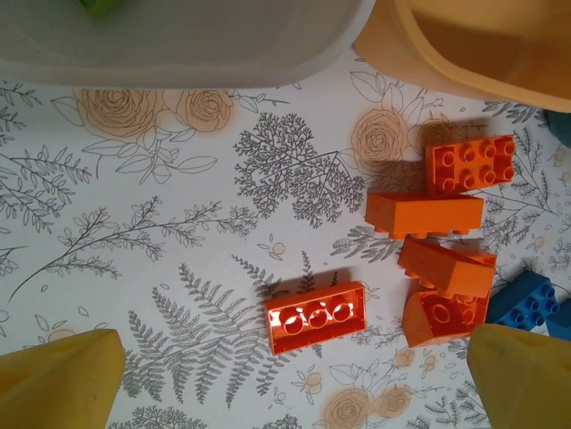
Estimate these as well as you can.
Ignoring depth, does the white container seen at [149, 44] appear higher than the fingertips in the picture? Yep.
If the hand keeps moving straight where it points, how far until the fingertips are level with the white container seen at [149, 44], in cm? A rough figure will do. 11 centimetres.
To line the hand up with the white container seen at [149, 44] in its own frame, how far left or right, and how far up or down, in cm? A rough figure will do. 7 centimetres to the left, 7 centimetres up.
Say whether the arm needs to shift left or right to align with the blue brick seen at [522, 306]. Right.
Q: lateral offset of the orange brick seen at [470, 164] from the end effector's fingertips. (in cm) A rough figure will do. 11 centimetres to the right.
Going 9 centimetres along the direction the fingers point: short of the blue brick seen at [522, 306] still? Yep.
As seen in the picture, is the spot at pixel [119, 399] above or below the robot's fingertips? Below.
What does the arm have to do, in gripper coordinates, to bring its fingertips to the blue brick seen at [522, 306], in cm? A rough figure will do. 18 centimetres to the right, 10 centimetres down, 14 centimetres forward.
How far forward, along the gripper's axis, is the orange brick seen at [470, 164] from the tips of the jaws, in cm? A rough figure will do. 14 centimetres.
